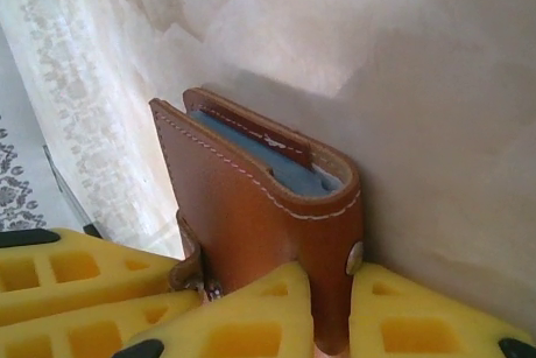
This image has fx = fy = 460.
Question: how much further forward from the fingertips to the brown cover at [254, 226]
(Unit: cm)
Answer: Around 0.6 centimetres forward.

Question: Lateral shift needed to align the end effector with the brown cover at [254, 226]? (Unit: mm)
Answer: My estimate is 16 millimetres left.

